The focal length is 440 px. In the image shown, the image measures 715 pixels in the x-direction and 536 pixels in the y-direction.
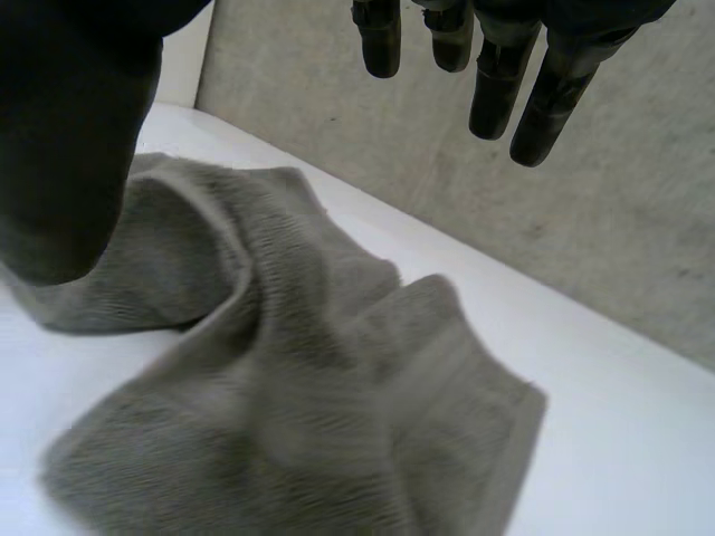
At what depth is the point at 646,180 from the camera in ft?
1.998

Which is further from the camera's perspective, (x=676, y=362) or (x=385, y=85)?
(x=385, y=85)

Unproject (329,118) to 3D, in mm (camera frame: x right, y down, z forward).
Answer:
(-47, -279, 844)

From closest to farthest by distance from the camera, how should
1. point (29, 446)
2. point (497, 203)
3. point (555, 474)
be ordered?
1. point (29, 446)
2. point (555, 474)
3. point (497, 203)

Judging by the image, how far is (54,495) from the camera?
0.576 ft

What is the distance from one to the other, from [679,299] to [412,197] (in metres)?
0.429

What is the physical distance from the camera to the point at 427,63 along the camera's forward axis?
0.732 m

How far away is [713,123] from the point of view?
22.14 inches

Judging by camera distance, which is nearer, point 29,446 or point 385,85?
point 29,446

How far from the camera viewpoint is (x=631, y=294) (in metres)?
0.642

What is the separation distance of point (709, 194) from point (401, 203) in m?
0.445

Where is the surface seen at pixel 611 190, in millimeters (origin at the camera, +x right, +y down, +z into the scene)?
(373, -107, 632)

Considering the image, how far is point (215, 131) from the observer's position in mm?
865

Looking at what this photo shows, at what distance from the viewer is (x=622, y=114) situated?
1.997 ft

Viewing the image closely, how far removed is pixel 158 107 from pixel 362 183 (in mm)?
450

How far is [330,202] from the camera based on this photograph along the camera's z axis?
0.695 meters

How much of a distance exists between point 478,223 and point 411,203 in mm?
125
